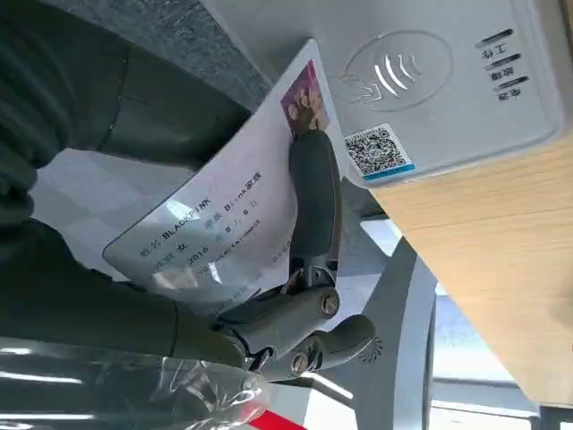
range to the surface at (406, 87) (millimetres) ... 119
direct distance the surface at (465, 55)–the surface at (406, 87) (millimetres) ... 19
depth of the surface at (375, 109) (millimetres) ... 130
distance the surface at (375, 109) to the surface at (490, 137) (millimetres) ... 39
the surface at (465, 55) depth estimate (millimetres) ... 106
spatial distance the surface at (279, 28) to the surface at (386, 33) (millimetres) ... 32
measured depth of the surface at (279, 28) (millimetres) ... 117
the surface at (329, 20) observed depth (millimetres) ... 110
